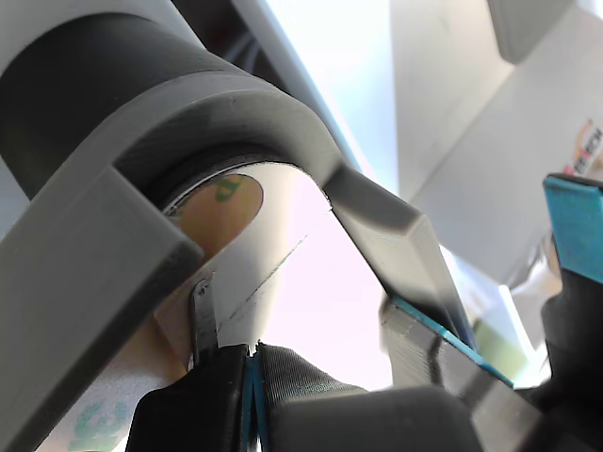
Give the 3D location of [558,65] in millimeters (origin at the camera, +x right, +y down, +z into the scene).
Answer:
(149, -107, 354)

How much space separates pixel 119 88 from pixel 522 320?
329 millimetres

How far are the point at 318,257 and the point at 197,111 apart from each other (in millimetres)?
46

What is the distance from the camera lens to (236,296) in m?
0.122

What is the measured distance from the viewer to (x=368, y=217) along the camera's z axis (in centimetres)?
12.9

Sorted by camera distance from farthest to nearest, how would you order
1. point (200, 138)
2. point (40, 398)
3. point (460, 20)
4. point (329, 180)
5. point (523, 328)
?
point (523, 328), point (460, 20), point (329, 180), point (200, 138), point (40, 398)

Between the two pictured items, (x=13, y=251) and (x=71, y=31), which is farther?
(x=71, y=31)

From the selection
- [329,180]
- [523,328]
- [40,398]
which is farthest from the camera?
[523,328]

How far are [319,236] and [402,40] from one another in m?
0.182

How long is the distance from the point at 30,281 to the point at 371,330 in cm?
10.3

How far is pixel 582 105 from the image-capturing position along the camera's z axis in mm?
338

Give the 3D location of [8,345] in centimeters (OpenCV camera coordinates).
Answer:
(-4.5, 1.5, 8.5)

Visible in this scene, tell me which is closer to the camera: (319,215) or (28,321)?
(28,321)

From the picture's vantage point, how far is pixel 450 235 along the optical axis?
0.339 m

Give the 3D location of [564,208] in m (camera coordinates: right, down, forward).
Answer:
(0.072, -0.009, 0.173)

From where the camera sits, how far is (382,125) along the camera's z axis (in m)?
0.304

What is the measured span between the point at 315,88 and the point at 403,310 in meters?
0.134

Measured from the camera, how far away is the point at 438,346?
144 millimetres

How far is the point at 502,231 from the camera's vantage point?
12.97 inches

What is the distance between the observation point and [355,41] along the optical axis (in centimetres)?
26.5

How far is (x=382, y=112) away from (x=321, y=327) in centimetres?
17.0

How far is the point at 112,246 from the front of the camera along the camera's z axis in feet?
0.283

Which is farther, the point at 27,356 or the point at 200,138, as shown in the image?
the point at 200,138
